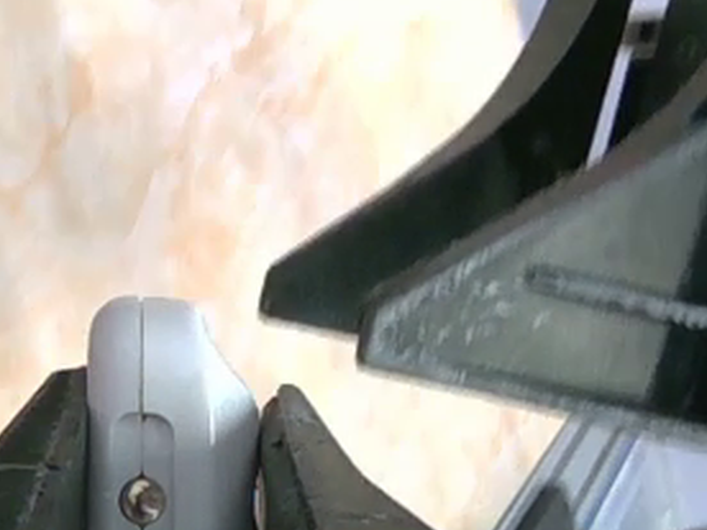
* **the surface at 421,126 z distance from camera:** 571 mm
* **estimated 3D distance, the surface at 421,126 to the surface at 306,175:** 123 mm
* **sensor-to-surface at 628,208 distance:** 224 mm
